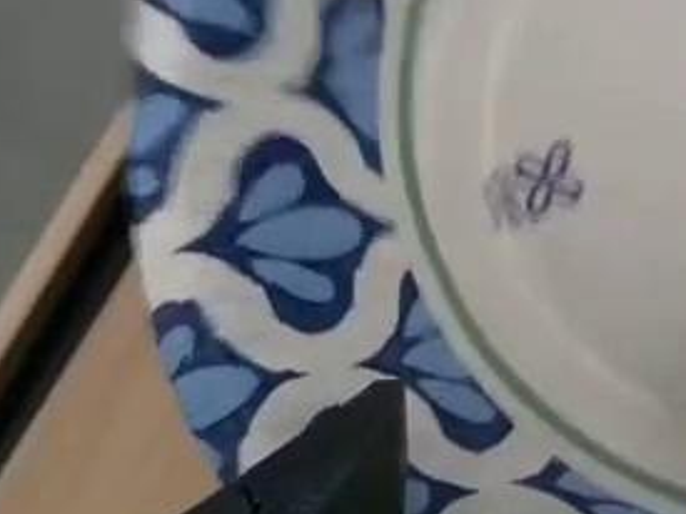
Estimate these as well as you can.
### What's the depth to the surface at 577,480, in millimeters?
128 mm

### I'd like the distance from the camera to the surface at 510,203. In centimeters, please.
14.8 cm

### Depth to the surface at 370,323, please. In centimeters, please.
14.6 cm

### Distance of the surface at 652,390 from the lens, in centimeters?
13.2 cm

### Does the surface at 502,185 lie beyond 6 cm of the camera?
Yes

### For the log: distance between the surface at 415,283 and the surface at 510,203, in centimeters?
2.3 cm

